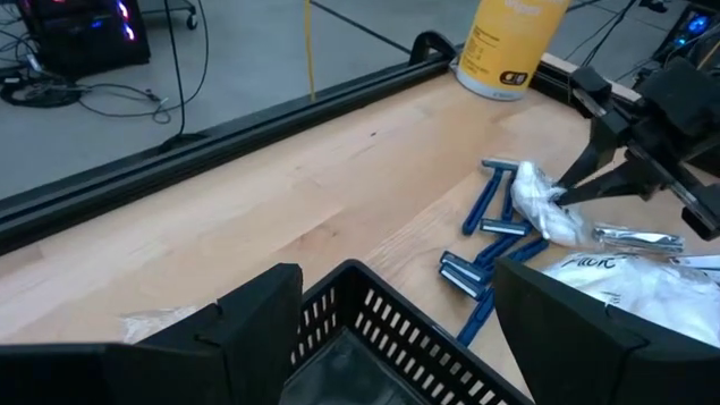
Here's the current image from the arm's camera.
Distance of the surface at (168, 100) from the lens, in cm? 191.4 centimetres from the camera.
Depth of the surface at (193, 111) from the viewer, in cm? Looks like 186.3 centimetres.
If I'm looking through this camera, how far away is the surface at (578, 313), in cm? Somewhere near 7.0 centimetres.
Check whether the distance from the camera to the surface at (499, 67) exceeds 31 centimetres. Yes
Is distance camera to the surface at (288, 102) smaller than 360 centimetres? Yes
